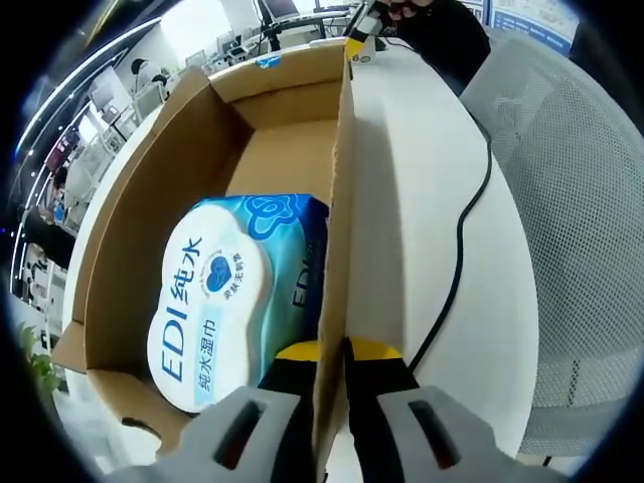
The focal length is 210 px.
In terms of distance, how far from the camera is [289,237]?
95 millimetres

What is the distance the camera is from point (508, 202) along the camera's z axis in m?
0.138

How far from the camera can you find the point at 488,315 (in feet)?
0.358

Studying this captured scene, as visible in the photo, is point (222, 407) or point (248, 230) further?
point (248, 230)

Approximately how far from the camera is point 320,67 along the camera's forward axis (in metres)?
0.146

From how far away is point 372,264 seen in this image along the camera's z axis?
5.39 inches

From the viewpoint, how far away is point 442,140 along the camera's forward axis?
0.176 meters

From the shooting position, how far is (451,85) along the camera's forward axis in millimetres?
234

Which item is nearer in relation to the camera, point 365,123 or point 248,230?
point 248,230

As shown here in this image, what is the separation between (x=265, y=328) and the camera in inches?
3.05

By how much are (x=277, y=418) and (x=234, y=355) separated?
32 mm

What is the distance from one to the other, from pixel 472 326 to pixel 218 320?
0.466ft

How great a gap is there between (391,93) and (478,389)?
1.074 ft

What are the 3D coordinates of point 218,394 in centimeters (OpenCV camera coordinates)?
(-4.7, 6.1, 6.1)

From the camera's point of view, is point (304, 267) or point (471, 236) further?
point (471, 236)

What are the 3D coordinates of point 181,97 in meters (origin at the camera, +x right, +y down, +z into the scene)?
(-0.189, -0.183, 0.162)

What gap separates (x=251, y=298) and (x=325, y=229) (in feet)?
0.190
